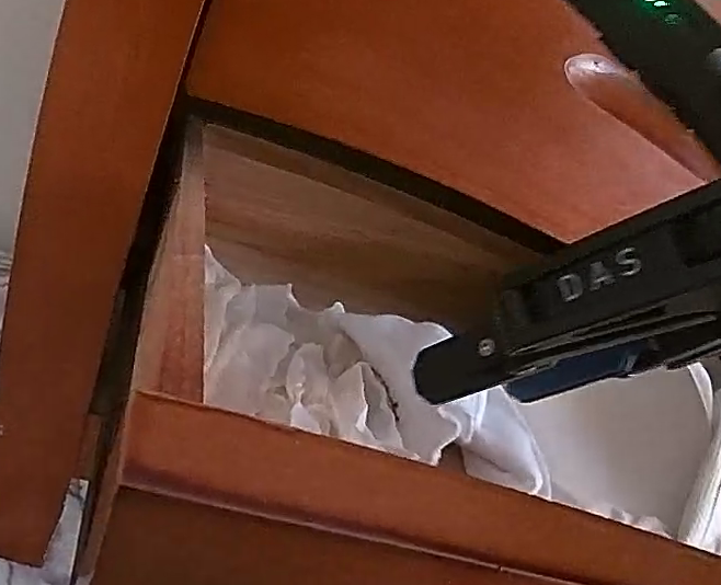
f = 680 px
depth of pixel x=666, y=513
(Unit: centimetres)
Depth: 29.6 cm.
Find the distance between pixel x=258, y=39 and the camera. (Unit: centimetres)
Maybe 24.1 cm.
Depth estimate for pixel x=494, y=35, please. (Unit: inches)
The camera is 10.0 in from pixel x=494, y=35.
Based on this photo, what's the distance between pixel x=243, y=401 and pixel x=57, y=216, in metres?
Best guess: 0.109 m.
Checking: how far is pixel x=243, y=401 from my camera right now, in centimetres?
Roughly 21.3 cm.
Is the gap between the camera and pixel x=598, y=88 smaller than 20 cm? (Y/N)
N
